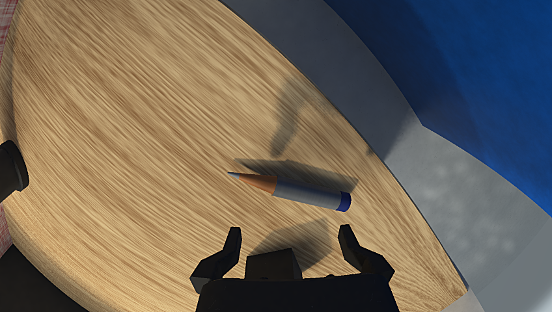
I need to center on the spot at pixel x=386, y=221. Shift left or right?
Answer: right
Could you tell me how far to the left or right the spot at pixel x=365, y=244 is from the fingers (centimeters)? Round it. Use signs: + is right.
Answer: 10
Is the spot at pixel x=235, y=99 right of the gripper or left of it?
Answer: left
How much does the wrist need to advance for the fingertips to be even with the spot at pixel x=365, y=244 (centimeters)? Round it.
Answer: 5
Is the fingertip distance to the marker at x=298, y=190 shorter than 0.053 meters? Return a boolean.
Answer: true
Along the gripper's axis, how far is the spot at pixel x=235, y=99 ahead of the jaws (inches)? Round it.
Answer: 2
